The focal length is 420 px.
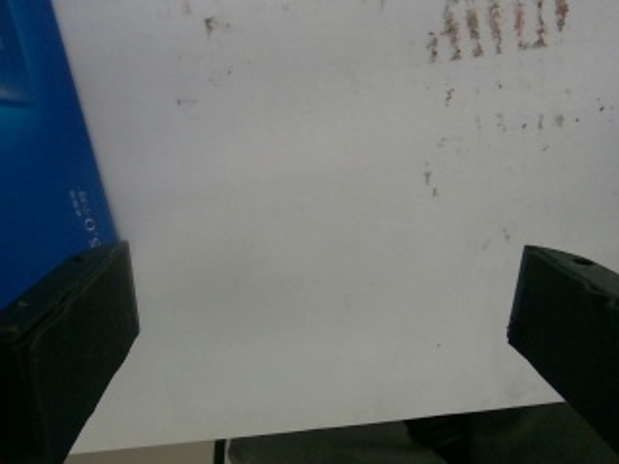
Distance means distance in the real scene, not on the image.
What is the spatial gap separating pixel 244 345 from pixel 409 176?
144 mm

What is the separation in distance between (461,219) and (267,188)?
11.5 cm

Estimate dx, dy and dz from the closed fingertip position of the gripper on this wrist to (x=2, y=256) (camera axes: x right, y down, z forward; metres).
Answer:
(-0.114, 0.002, 0.031)

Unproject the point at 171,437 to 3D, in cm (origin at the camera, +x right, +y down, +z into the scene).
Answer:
(-9.5, 14.1, 27.8)

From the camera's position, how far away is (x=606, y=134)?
0.244 metres

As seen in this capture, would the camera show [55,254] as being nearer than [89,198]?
Yes

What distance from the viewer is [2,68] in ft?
0.518

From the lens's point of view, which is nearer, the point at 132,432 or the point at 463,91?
the point at 463,91

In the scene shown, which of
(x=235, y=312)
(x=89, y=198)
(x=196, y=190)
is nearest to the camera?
(x=89, y=198)

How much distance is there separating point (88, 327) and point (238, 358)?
8.09 inches

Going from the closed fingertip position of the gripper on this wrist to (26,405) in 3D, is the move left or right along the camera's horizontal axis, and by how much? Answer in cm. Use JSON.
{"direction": "left", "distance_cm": 4.2}

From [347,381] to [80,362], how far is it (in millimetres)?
229

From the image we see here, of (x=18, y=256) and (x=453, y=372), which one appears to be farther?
(x=453, y=372)

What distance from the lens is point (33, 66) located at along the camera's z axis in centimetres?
18.0

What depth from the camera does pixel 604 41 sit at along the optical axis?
0.757ft

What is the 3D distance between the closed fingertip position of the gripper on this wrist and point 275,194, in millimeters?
133

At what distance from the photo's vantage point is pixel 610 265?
267 millimetres

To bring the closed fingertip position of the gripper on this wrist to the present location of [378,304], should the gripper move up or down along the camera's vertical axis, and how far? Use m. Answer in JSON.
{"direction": "down", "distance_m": 0.038}

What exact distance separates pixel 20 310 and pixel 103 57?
0.197 metres

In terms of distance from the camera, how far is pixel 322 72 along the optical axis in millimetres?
225

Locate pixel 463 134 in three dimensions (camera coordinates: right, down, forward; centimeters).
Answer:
(8.5, -5.4, 23.9)

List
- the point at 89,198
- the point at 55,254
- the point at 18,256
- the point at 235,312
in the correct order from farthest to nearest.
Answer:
the point at 235,312 > the point at 89,198 > the point at 55,254 > the point at 18,256

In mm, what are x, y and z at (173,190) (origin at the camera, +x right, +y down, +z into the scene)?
(-79, -24, 236)

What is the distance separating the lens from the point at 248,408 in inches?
10.89

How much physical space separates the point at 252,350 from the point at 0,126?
0.183 m

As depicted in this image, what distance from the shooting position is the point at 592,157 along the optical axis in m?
0.248

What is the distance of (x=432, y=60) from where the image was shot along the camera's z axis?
0.227 meters
